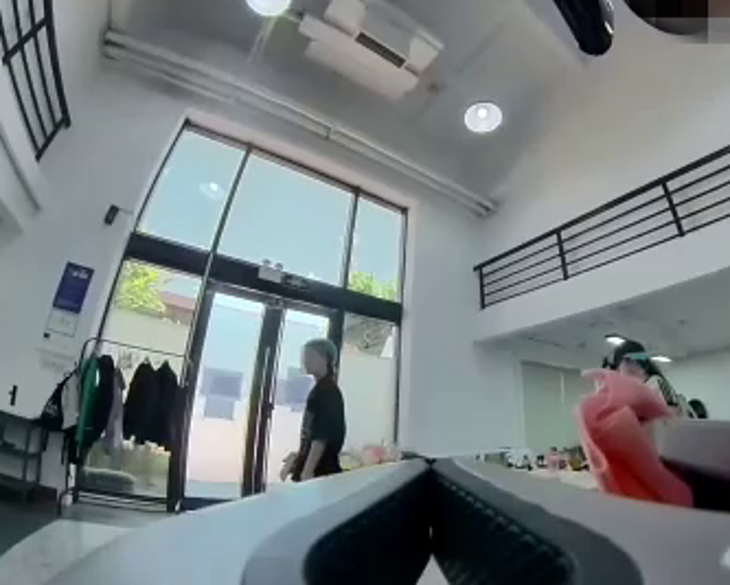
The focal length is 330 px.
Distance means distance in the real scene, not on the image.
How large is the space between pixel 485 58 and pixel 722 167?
10.891 ft

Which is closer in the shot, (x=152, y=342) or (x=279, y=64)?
(x=152, y=342)

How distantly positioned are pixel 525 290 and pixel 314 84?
4213mm

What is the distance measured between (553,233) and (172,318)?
455.8 centimetres

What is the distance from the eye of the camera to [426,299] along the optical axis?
4471 mm

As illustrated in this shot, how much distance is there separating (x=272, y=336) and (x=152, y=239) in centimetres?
164.3

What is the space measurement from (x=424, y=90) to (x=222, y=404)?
4864 millimetres

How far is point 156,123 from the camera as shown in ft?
11.029

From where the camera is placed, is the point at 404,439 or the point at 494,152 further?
the point at 494,152

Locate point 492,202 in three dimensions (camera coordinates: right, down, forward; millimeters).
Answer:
(2058, -1508, 5076)

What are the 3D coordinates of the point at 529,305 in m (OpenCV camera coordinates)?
(2.125, 0.170, 3.949)

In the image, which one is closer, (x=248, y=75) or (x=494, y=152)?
(x=248, y=75)

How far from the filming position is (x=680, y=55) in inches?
95.77

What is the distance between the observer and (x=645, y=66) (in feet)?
9.413

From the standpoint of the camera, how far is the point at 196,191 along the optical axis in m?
3.691

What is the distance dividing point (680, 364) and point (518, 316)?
13.795 feet

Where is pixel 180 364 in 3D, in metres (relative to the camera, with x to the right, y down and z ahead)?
(-1.823, 0.696, 3.113)

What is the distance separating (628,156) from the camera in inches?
120.68

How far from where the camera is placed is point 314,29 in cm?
320.4

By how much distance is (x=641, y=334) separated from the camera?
4030 mm

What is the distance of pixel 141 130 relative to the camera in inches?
128.21
